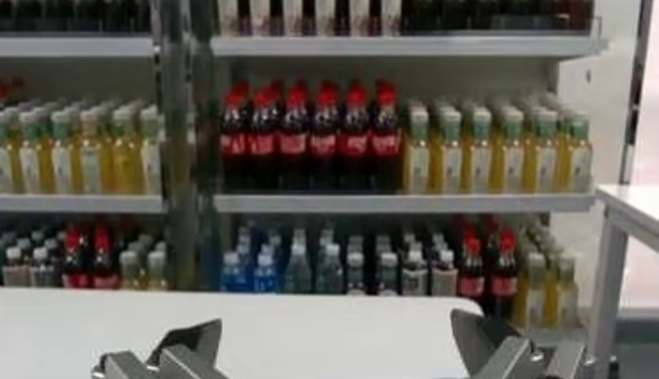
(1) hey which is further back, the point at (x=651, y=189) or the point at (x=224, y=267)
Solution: The point at (x=224, y=267)
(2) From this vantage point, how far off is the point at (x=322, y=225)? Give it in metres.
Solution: 1.58 m
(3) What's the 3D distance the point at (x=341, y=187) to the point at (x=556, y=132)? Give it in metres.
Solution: 0.50 m
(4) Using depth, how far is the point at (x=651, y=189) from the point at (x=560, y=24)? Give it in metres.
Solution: 0.42 m
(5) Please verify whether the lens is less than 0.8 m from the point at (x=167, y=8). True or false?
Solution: False
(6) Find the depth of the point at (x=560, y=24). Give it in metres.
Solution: 1.34 m
